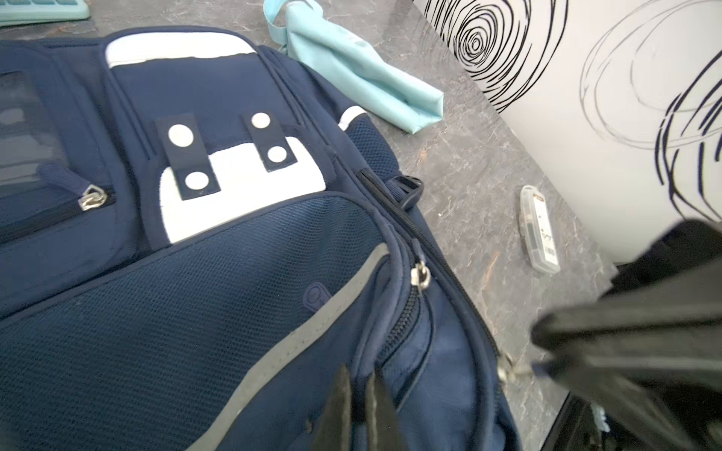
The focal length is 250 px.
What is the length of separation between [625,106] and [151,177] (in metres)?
0.649

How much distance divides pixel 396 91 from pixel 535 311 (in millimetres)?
332

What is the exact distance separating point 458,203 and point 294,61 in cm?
26.8

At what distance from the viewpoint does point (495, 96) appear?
1.833 ft

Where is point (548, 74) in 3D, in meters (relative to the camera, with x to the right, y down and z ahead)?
(0.359, -0.276, 0.476)

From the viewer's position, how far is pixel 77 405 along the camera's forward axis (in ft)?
0.395

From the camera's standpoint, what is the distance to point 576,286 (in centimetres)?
38.6

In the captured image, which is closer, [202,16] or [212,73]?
[212,73]

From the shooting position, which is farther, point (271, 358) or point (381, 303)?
point (271, 358)

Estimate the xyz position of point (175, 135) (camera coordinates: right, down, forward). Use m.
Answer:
(-0.132, -0.064, 0.182)

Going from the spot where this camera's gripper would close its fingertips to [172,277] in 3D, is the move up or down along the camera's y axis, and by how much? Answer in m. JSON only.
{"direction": "up", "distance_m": 0.025}

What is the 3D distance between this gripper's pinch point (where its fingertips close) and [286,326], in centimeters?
7.4

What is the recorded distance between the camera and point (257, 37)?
0.349 metres

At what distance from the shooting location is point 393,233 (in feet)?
0.496

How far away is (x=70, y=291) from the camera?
132mm

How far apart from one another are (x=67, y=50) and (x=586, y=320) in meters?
0.355

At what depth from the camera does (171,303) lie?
143 mm

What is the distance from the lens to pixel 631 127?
416mm

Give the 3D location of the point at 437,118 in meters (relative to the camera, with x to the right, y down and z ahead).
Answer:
(0.117, -0.155, 0.376)

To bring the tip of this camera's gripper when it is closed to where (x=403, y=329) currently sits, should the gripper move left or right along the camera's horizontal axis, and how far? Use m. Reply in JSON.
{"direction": "right", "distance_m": 0.020}

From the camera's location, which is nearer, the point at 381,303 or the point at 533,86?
the point at 381,303

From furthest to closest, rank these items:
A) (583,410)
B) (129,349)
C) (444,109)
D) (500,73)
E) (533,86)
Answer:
1. (500,73)
2. (533,86)
3. (444,109)
4. (583,410)
5. (129,349)

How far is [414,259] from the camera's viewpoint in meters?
0.140

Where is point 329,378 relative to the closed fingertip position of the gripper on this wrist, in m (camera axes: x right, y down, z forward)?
(-0.014, 0.018, 0.031)

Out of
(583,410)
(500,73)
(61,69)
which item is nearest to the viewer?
(61,69)

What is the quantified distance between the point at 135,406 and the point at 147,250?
0.081 m

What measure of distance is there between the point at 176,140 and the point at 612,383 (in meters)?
0.262
